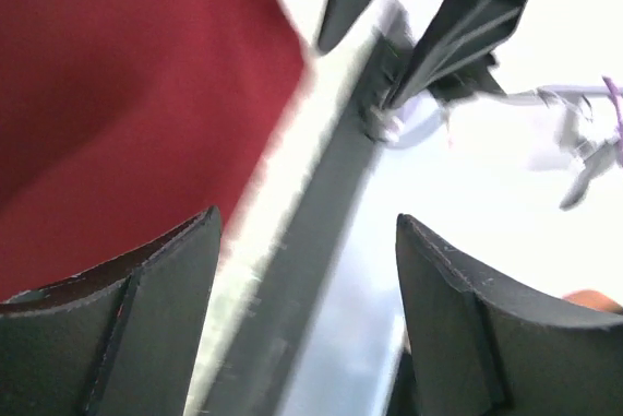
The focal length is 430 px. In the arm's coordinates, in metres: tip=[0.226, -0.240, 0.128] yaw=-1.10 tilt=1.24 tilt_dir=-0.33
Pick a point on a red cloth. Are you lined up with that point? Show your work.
Red cloth: pixel (140, 61)
Spot straight below the gripper: (87, 189)
Error right in the picture ~ 0.032 m
Error up in the picture ~ 0.061 m
Picture right, in the arm's axes = (cos(yaw), sin(yaw)) = (cos(-1.10), sin(-1.10)) = (0.454, -0.891)
Picture up, in the arm's axes = (-sin(yaw), cos(yaw)) = (0.891, 0.454)
Move = error right * picture right + error up * picture up = 0.032 * (0.454, -0.891) + 0.061 * (0.891, 0.454) = (0.069, -0.001) m
New position = tip + move = (0.226, -0.240) + (0.069, -0.001) = (0.295, -0.241) m
Length of the move = sqrt(0.069**2 + (-0.001)**2) = 0.069 m
Lined up (within 0.02 m)? 0.069 >= 0.02, so no
